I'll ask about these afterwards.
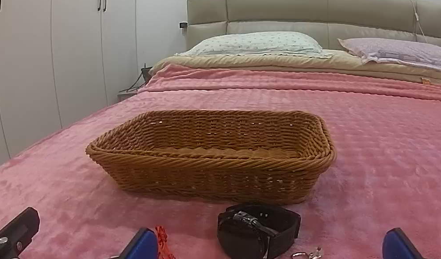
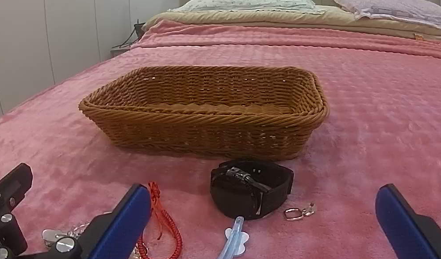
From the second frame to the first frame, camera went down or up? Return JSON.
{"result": "up"}
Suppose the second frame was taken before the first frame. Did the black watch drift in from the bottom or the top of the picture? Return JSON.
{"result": "the top"}
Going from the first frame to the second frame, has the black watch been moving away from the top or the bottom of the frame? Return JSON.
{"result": "the bottom"}
